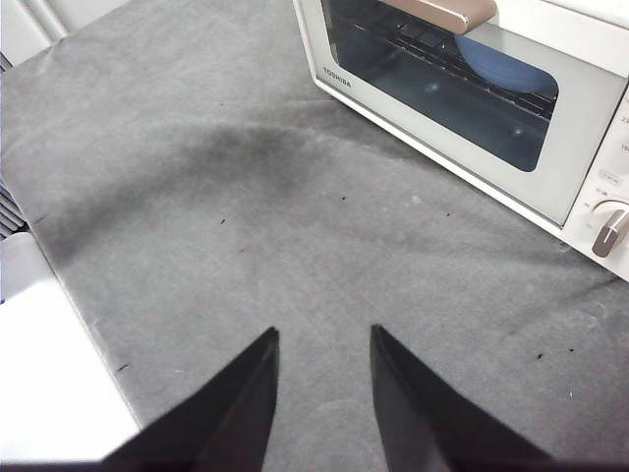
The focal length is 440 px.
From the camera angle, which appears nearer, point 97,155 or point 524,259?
point 524,259

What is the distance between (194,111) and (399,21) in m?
0.304

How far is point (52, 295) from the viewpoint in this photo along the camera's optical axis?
0.430 metres

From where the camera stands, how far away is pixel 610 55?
21.8 cm

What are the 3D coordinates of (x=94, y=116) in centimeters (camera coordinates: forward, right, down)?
(57.5, -29.4, -15.3)

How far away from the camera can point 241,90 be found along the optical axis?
1.817 ft

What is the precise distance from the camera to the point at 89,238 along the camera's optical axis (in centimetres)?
46.1

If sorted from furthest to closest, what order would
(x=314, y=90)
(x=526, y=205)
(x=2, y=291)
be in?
1. (x=314, y=90)
2. (x=2, y=291)
3. (x=526, y=205)

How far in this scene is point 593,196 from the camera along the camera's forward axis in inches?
11.34

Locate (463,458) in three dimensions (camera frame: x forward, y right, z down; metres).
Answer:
(0.066, 0.021, 0.033)

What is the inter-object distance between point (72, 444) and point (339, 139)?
1.206 feet

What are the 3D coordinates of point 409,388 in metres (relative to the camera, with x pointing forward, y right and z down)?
(0.086, 0.017, 0.030)

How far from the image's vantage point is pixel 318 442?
317 mm

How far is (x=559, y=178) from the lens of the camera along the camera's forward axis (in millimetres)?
307

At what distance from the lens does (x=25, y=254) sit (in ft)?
1.524

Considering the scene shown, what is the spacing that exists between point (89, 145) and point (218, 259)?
26.1 centimetres

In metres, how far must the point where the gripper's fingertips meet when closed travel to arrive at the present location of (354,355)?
0.235

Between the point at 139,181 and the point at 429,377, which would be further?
the point at 139,181

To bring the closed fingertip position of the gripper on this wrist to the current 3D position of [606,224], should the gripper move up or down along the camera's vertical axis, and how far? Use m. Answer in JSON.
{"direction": "up", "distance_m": 0.036}

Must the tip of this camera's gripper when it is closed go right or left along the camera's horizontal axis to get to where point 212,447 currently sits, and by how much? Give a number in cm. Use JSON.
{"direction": "left", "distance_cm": 1.8}

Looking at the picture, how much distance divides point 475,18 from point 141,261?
0.354 meters

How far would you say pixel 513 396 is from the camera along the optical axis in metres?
0.313

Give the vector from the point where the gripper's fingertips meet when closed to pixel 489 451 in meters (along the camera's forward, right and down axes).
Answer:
(-0.056, 0.024, 0.003)

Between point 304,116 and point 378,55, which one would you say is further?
point 304,116

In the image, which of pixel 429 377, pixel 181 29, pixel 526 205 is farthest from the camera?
pixel 181 29

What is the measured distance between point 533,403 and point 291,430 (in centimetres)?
17.1

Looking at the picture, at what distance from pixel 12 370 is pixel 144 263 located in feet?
0.470
